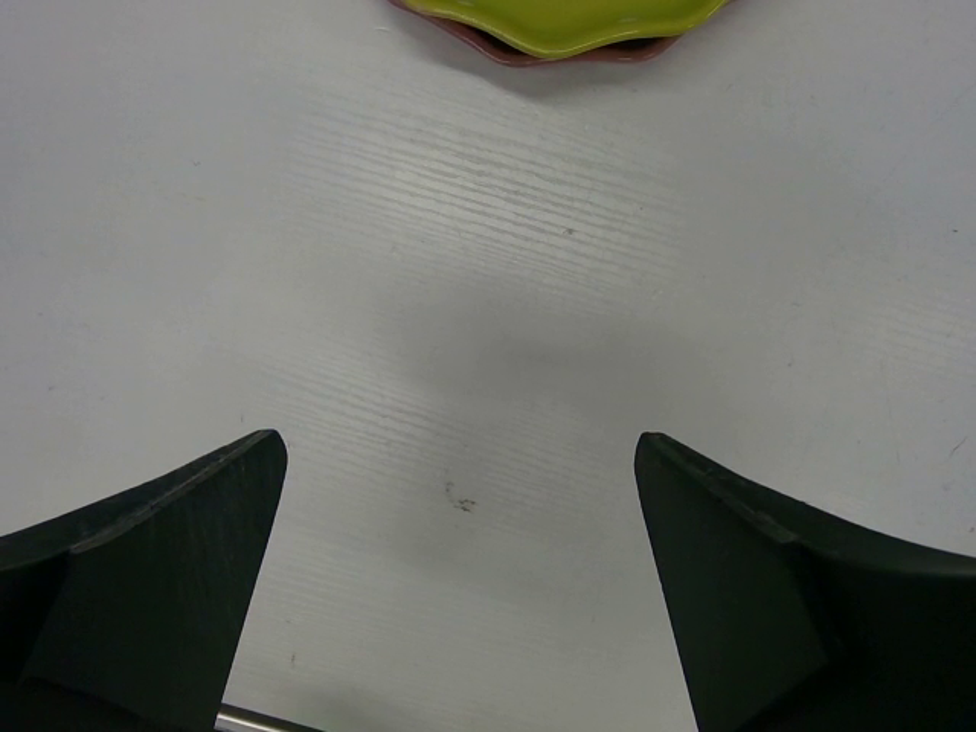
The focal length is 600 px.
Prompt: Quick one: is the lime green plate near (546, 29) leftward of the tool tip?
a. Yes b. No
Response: b. No

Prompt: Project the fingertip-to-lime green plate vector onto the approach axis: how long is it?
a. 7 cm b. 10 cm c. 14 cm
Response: c. 14 cm

